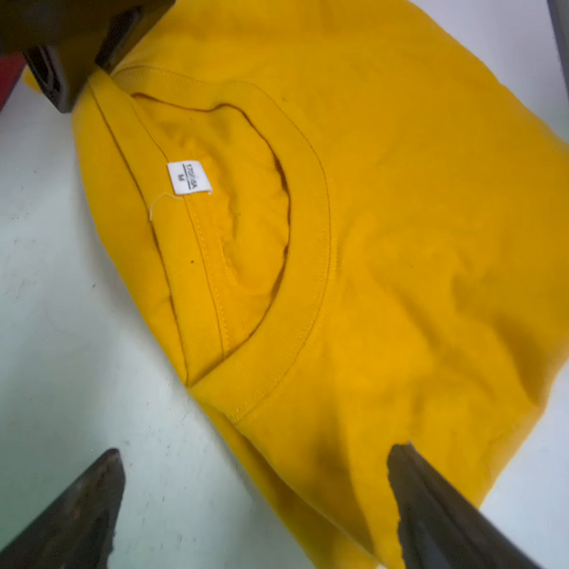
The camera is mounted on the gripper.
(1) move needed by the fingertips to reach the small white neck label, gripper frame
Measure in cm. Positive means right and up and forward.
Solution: -3.3, 6.2, 8.5
